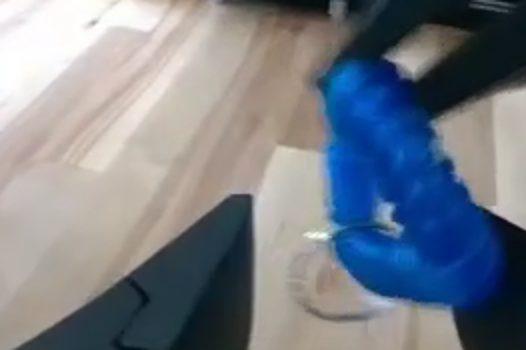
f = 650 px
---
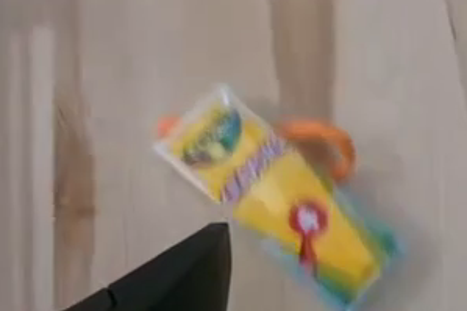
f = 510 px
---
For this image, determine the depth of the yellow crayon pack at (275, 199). Approximately 19.2 cm
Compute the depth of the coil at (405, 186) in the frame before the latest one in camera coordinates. Approximately 8.0 cm
